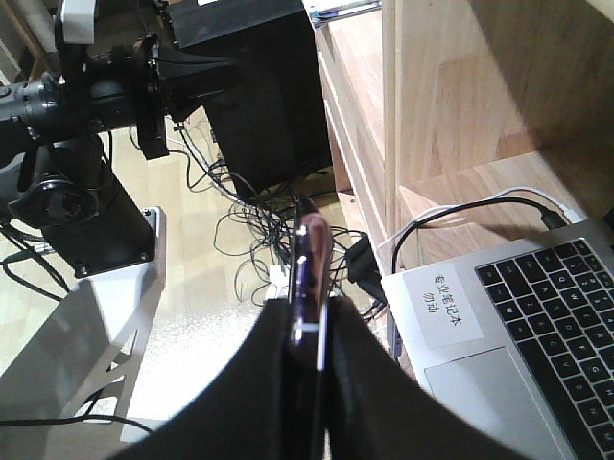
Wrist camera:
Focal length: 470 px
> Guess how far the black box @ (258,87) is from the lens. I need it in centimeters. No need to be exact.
133 cm
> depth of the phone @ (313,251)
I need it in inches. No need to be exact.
4 in
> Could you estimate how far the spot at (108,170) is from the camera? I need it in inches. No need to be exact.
18 in
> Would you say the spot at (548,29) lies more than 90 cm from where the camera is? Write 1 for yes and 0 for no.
0
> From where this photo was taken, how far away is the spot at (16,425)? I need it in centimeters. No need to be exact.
47 cm
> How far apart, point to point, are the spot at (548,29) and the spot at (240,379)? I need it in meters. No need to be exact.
0.46 m
